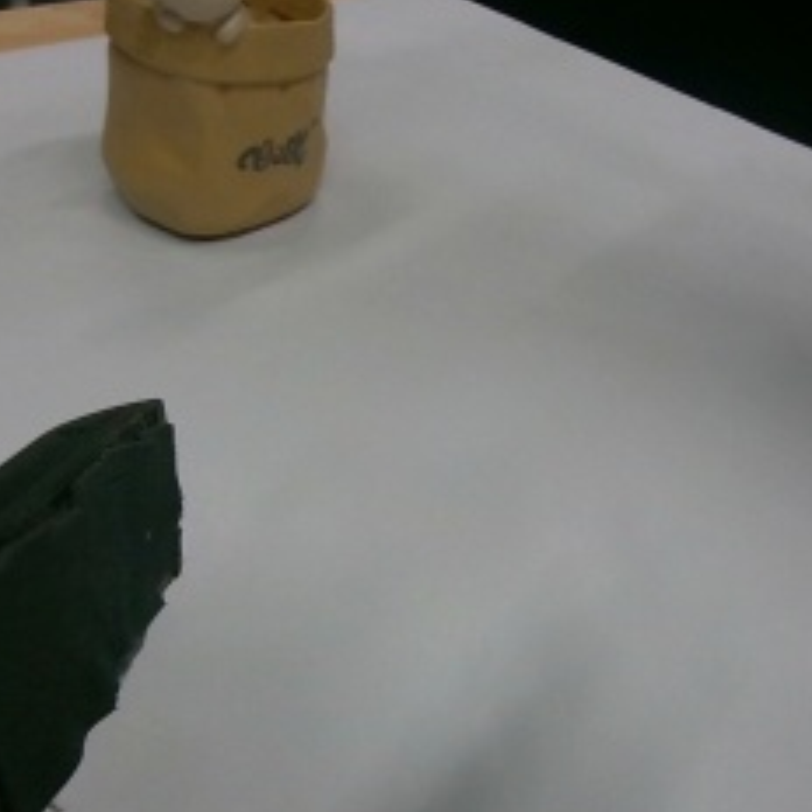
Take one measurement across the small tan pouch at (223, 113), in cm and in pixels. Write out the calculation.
Actual size ≈ 7.5 cm
Edges: (106, 113), (320, 113)
Size in pixels = 320 − 106 = 214 px
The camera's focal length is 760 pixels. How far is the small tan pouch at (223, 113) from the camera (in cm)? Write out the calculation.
Depth = focal length × actual size / size in pixels = 760 × 7.5 / 214 = 26.6 cm
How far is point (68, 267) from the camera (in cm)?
26.1
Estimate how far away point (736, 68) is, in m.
0.722
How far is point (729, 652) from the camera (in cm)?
20.3
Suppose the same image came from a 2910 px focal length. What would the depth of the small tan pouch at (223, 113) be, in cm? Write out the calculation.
Depth = focal length × actual size / size in pixels = 2910 × 7.5 / 214 = 102.0 cm
